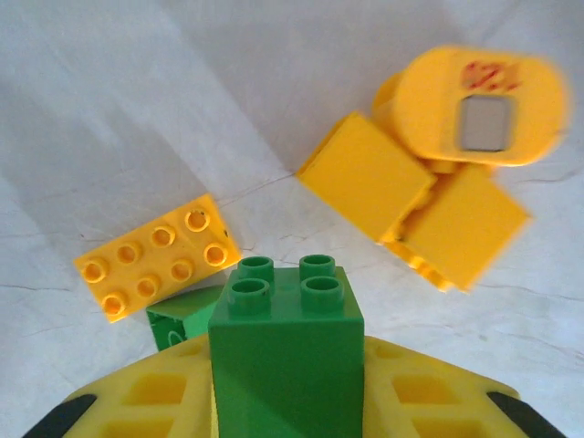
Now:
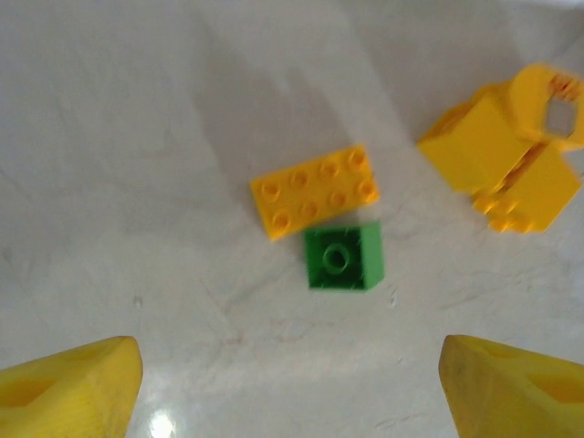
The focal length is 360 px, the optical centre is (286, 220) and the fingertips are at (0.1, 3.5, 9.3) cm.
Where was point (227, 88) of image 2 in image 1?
[37, 148]
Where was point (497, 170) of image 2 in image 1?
[382, 217]
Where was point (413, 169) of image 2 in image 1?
[296, 206]
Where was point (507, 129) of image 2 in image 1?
[398, 153]
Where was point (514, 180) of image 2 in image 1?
[417, 223]
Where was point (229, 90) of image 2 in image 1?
[39, 150]
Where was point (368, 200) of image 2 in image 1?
[221, 265]
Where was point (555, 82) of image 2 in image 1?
[475, 69]
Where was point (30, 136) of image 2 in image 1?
out of view
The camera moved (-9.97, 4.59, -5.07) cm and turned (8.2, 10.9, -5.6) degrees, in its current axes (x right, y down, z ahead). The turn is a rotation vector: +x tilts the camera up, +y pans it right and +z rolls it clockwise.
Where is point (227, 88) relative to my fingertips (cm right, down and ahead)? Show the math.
Same point in image 1: (37, 148)
Lens distortion: small
With the camera's turn undone = (37, 148) rotated by (-8.2, -10.9, 5.6) degrees = (-65, 162)
Shift in x = -65 - 227 = -292 px
Pixels from centre = -65 - 286 = -351 px
Depth = (focal length * move right - pixels from centre * move ahead) / shift = (360 * (-9.97) - (-351) * (-5.07)) / (-292) = (-3589.2 - 1779.57) / (-292) = -5368.77 / (-292) = 18.4 cm
Right of the camera = (x - centre x) * depth / focal length = (227 - 286) * 18.4 / 360 = -3.0 cm
Down from the camera = (y - centre y) * depth / focal length = (88 - 220) * 18.4 / 360 = -6.7 cm
Offset = (right, down, depth) - fingertips = (-3.0, -6.7, 18.4) - (0.1, 3.5, 9.3) = (-3.1, -10.2, 9.1) cm
Would the fingertips close on that exact spot? no
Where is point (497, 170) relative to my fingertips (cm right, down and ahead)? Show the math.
Same point in image 1: (382, 217)
Lens distortion: small
With the camera's turn undone = (382, 217) rotated by (-8.2, -10.9, 5.6) degrees = (309, 274)
Shift in x = 309 - 497 = -188 px
Pixels from centre = 309 - 286 = 23 px
Depth = (focal length * move right - pixels from centre * move ahead) / shift = (360 * (-9.97) - 23 * (-5.07)) / (-188) = (-3589.2 - (-116.61)) / (-188) = -3472.59 / (-188) = 18.5 cm
Right of the camera ≈ 11.0 cm
Down from the camera ≈ -2.6 cm
Offset = (right, down, depth) - fingertips = (11.0, -2.6, 18.5) - (0.1, 3.5, 9.3) = (10.9, -6.1, 9.2) cm
Would the fingertips close on that exact spot? no
